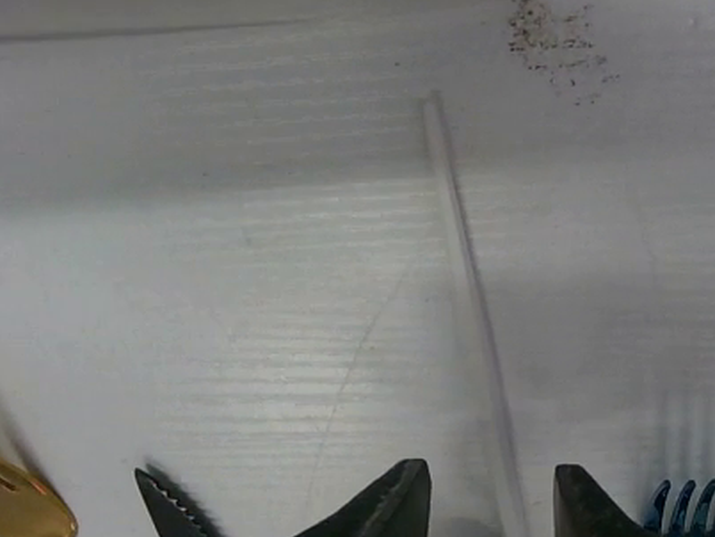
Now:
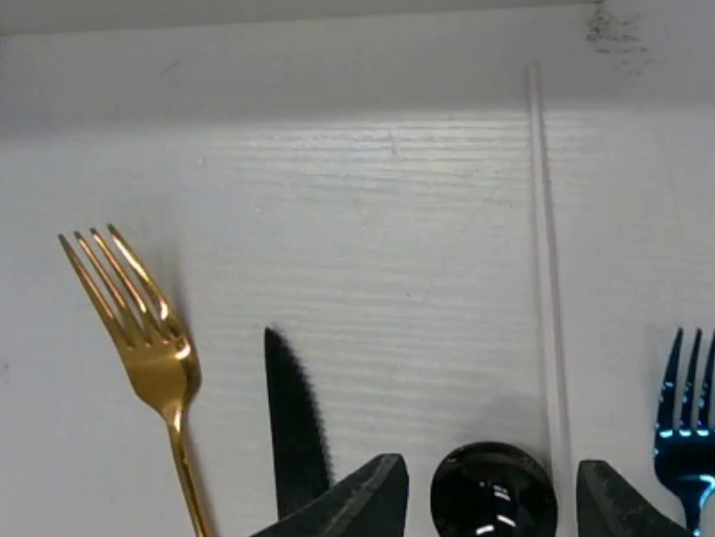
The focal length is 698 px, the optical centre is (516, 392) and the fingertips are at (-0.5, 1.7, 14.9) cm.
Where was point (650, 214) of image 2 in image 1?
[622, 298]
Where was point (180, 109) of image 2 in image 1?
out of view
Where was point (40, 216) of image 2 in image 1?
out of view
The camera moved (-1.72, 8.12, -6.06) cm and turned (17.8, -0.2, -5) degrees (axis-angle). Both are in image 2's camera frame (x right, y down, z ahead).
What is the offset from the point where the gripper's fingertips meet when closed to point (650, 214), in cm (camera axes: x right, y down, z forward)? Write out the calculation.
In image 1: (622, 298)
Lens distortion: small
Corrected for the turn = (622, 298) rotated by (-17.8, 0.2, 5) degrees = (624, 526)
Parallax in y = 526 − 214 = 312 px
Pixels from centre = 526 − 392 = 134 px
Depth = (focal length × move down − pixels from centre × move ahead) / parallax = (698 × 8.12 − 134 × (-6.06)) / 312 = (5667.76 − (-812.04)) / 312 = 6479.8 / 312 = 20.8 cm
Right of the camera = (x − centre x) × depth / focal length = (650 − 516) × 20.8 / 698 = 4.0 cm
Down from the camera = (y − centre y) × depth / focal length = (214 − 392) × 20.8 / 698 = -5.3 cm
From the fingertips = (right, down, depth) − fingertips = (4.0, -5.3, 20.8) − (-0.5, 1.7, 14.9) = (4.5, -7.0, 5.9) cm
Between the fingers? no
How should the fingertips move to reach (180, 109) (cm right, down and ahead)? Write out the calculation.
In image 1: out of view, so can't triangulate
Depth by eye ≈ 20.9 cm
Right of the camera ≈ -10.2 cm
Down from the camera ≈ -8.6 cm
From the fingertips = (right, down, depth) − fingertips = (-10.2, -8.6, 20.9) − (-0.5, 1.7, 14.9) = (-9.7, -10.3, 6.0) cm
Between the fingers? no
